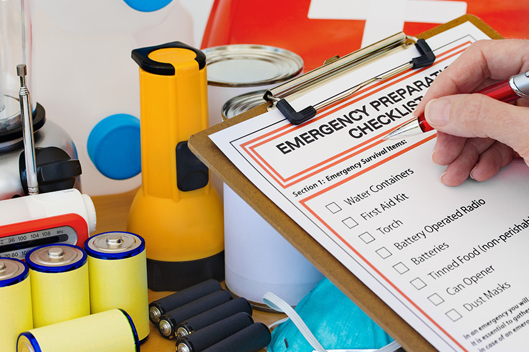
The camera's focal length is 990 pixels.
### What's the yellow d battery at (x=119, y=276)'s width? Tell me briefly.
The physical width of the yellow d battery at (x=119, y=276) comes out to 34 mm.

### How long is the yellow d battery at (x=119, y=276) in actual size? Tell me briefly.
Taking its longest dimension, the yellow d battery at (x=119, y=276) measures about 65 mm.

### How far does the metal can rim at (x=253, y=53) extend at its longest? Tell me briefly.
The physical length of the metal can rim at (x=253, y=53) comes to roughly 71 mm.

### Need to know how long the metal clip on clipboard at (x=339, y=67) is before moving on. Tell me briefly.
The length of the metal clip on clipboard at (x=339, y=67) is about 104 mm.

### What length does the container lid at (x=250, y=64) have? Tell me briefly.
Taking its longest dimension, the container lid at (x=250, y=64) measures about 68 mm.

